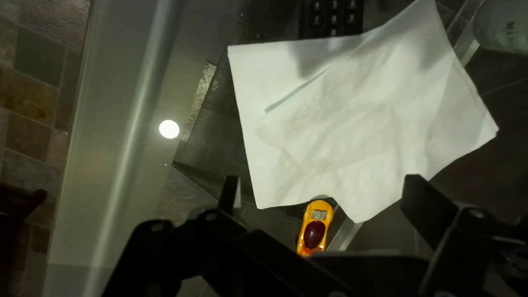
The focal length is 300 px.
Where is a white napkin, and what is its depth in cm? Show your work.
Pixel: (350, 127)
Opposite edges: (244, 146), (476, 89)
Apparent size = √((476 − 244)² + (146 − 89)²) = 239 px
Actual size ≈ 21.8 cm
Distance from the camera = focal length × actual size ÷ apparent size = 300 × 21.8 ÷ 239 = 27.4 cm
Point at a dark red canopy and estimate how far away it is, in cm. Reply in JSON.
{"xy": [314, 234], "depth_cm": 31.9}
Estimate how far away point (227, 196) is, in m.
0.13
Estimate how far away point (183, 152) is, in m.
0.31
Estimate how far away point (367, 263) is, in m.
0.09
